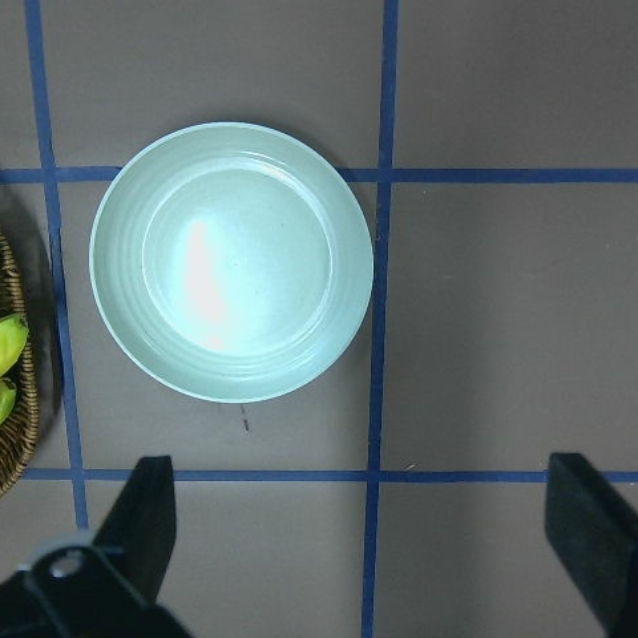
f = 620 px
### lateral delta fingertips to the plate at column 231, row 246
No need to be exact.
3 in to the left.

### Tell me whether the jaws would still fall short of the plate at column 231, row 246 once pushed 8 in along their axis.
Yes.

